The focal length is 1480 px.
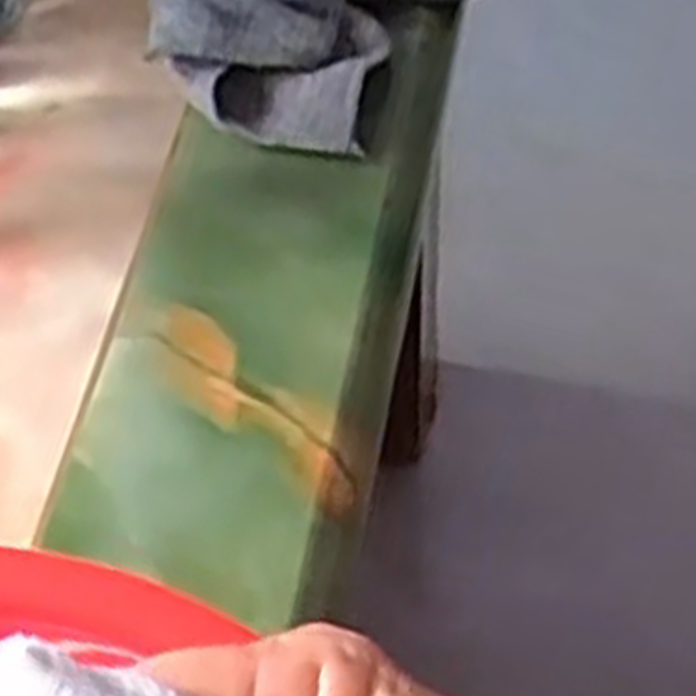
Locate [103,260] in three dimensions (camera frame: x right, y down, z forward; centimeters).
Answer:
(-9.4, -3.3, 56.8)

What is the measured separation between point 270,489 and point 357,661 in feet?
0.722

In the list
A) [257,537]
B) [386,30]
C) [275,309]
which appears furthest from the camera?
[386,30]

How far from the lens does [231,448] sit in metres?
0.511

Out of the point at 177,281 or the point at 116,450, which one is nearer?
the point at 116,450

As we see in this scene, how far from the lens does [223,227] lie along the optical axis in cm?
58.3

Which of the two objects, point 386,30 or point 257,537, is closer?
point 257,537

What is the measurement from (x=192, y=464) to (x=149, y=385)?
0.036m

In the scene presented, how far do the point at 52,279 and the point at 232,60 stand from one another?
0.118m

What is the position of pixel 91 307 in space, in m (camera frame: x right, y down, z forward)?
(-0.096, -0.015, 0.552)

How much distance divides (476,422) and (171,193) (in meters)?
0.636

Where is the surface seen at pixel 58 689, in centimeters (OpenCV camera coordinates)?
(-5.1, 6.1, 25.7)

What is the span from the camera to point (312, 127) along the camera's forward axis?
0.598 meters

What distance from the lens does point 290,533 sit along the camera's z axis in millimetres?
482

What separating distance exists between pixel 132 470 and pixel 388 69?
213 millimetres

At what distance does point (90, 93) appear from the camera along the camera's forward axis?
0.622m

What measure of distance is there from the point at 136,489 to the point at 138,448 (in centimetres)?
1.7

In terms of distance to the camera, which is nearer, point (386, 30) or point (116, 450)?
point (116, 450)

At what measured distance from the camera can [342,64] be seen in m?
0.606

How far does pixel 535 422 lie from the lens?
3.928 ft

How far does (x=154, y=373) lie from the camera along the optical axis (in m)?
0.528

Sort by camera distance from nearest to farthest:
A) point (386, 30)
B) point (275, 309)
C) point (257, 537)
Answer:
point (257, 537), point (275, 309), point (386, 30)

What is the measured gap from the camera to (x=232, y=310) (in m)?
0.552
